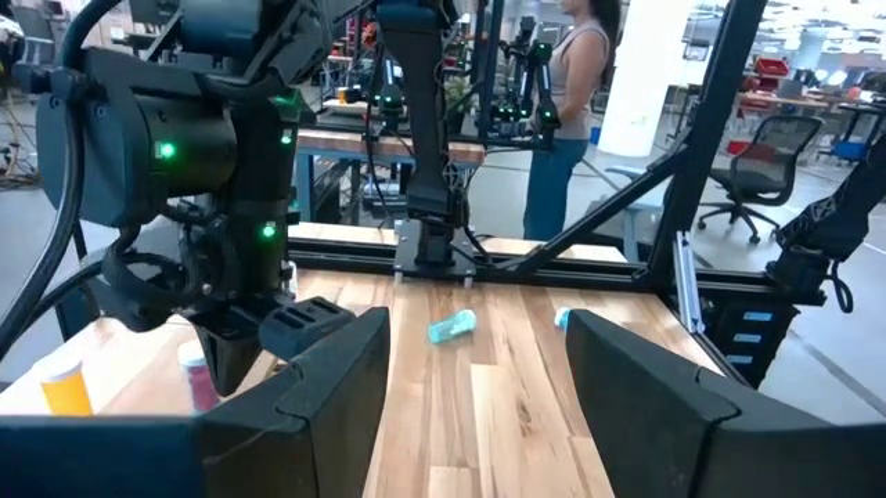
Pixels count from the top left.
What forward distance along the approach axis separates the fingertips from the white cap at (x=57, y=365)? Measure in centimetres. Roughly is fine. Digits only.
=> 17
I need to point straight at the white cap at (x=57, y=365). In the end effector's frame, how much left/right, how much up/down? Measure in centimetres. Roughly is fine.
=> 29 left; 13 down
